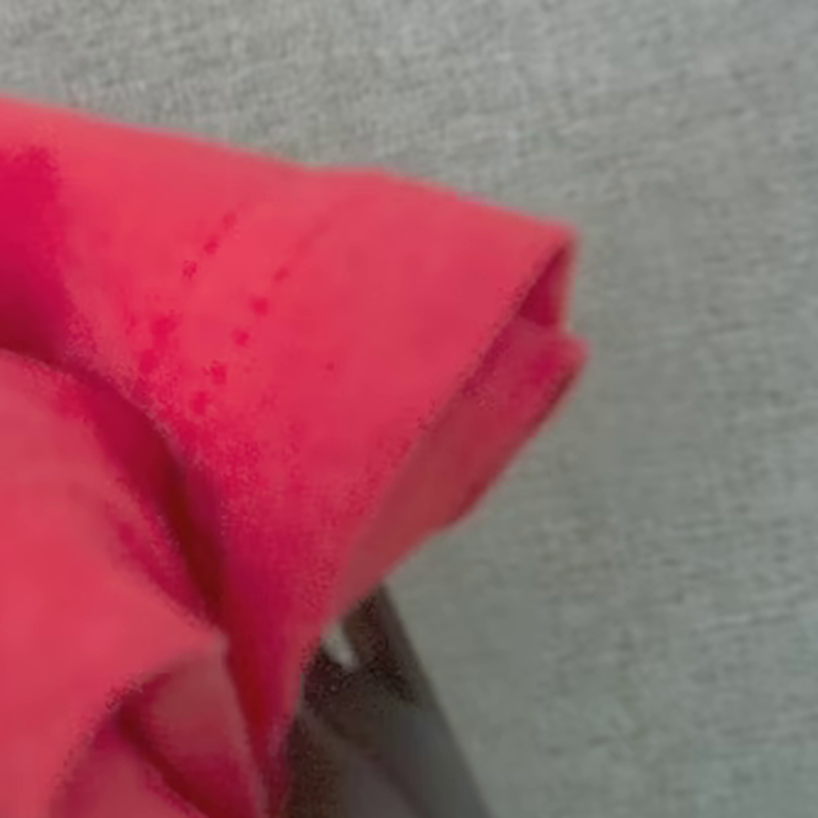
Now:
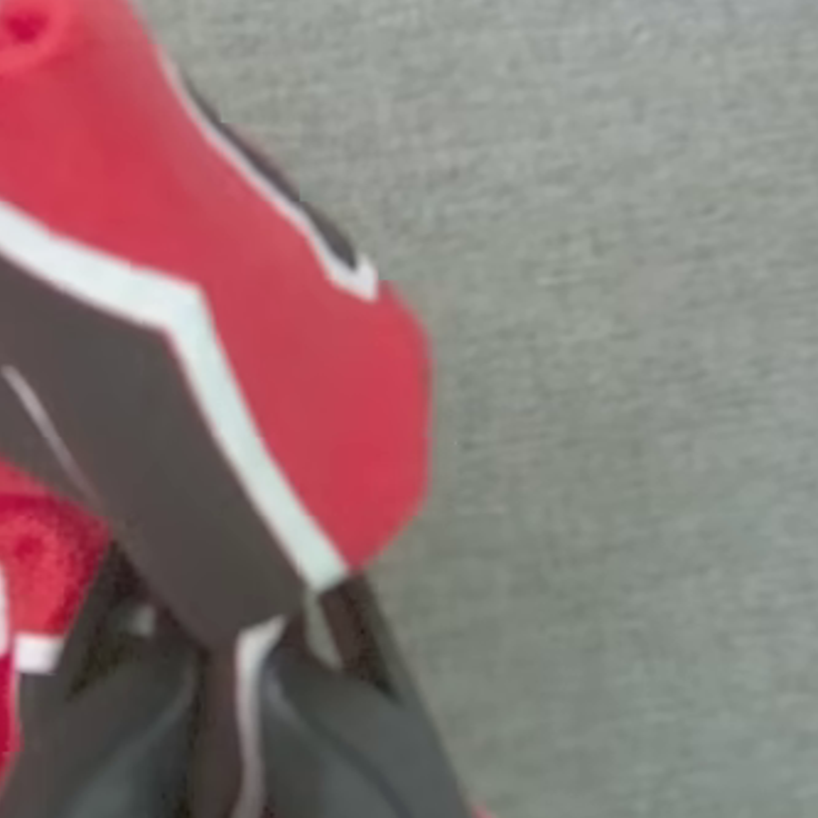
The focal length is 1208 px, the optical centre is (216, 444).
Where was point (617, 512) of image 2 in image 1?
[632, 58]
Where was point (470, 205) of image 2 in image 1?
out of view
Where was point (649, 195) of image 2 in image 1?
out of view
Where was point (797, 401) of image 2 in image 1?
out of view
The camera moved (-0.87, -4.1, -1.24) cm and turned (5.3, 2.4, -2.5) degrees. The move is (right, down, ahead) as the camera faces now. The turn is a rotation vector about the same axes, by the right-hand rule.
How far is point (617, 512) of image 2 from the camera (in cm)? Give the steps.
Same point in image 1: (632, 58)
Lens distortion: small
With the camera's turn undone = (632, 58) rotated by (-5.3, -2.4, 2.5) degrees = (580, 199)
Disparity in y = 199 - 512 = -313 px
Pixels from centre = 199 - 444 = -245 px
Depth = (focal length * move down - pixels from centre * move ahead) / disparity = (1208 * (-4.1) - (-245) * (-1.24)) / (-313) = (-4952.8 - 303.8) / (-313) = -5256.6 / (-313) = 16.8 cm
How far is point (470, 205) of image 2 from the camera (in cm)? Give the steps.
Same point in image 1: out of view, so can't triangulate
Depth ~ 17.5 cm
